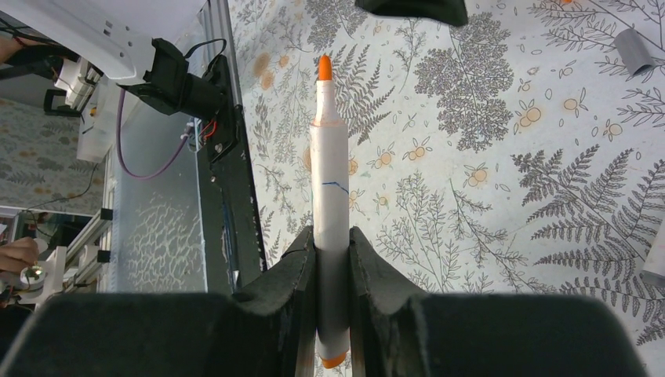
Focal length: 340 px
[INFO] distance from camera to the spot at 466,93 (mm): 299
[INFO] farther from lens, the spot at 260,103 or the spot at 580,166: spot at 260,103
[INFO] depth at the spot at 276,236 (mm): 420
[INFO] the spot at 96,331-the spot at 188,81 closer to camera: spot at 96,331
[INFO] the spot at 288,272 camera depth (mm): 93
